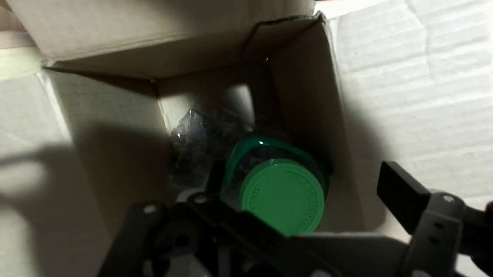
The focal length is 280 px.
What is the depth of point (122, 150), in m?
0.233
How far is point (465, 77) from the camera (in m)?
0.164
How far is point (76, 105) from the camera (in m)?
0.181
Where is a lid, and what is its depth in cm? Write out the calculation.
Pixel: (281, 195)
Edges: (248, 174), (321, 217)
Span in the image = sqrt((321 - 248)^2 + (217 - 174)^2) = 85 px
Physical span ≈ 5.8 cm
Distance from the camera = focal length * physical span / span in the image = 280 * 5.8 / 85 = 19.1 cm
